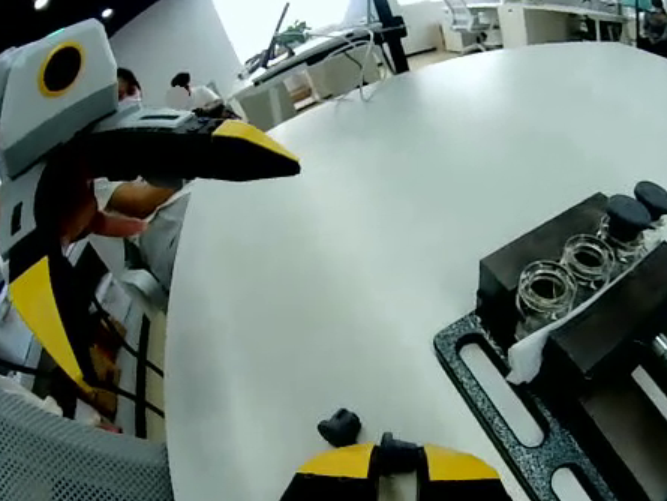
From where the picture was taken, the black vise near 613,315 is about 69 mm away.
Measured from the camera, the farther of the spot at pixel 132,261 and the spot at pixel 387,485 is the spot at pixel 132,261.
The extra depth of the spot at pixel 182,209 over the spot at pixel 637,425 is 816 mm.
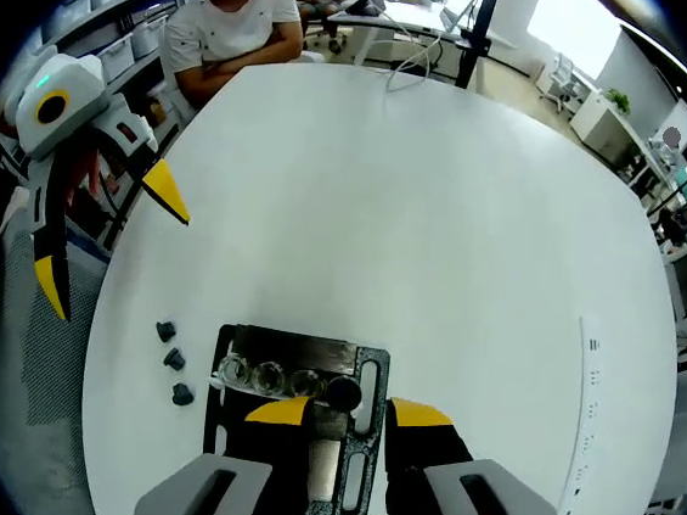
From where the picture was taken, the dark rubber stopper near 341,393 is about 119 mm away.
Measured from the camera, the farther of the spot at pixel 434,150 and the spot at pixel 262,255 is the spot at pixel 434,150.
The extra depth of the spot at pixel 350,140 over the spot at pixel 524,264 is 65 mm.
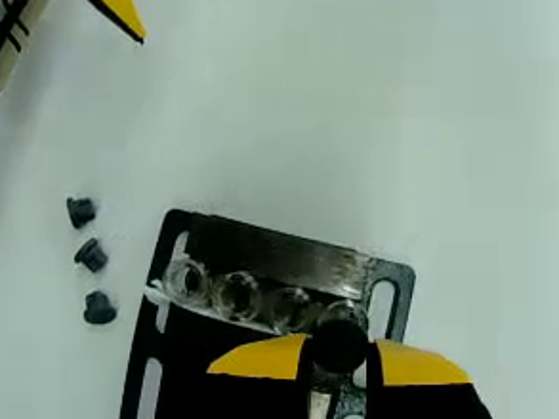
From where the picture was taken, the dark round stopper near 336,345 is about 116 mm away.
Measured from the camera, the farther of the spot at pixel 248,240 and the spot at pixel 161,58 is the spot at pixel 161,58.
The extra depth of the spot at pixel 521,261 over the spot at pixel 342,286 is 33 mm.
